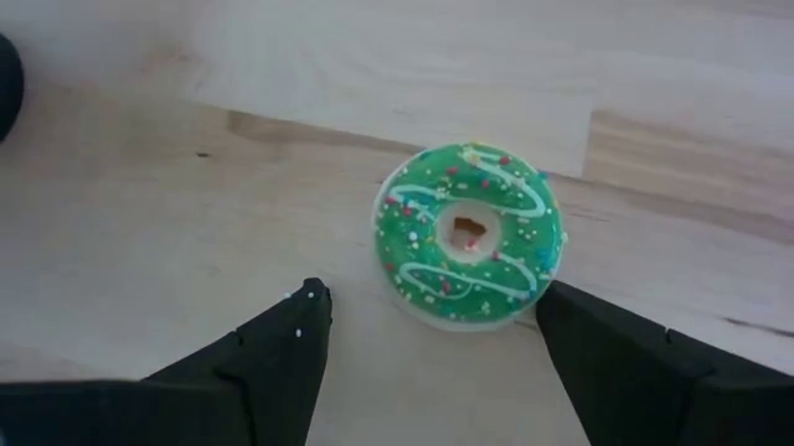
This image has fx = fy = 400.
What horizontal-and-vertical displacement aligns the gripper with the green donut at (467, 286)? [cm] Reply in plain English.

0.5 cm to the right and 1.1 cm up, roughly.

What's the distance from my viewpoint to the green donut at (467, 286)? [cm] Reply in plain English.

The green donut at (467, 286) sits about 9.1 cm away.

